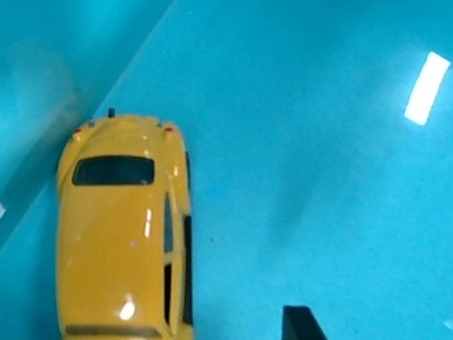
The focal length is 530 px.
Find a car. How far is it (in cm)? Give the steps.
Position in the image: (124, 273)
Endpoints: (57, 266), (188, 268)
Apparent size = sqrt((188 - 57)^2 + (268 - 266)^2) = 131 px
Actual size: about 4.2 cm
Distance from the camera = focal length * actual size / apparent size = 530 * 4.2 / 131 = 17.0 cm
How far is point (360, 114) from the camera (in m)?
0.19
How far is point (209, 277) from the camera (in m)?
0.19
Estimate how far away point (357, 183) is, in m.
0.19
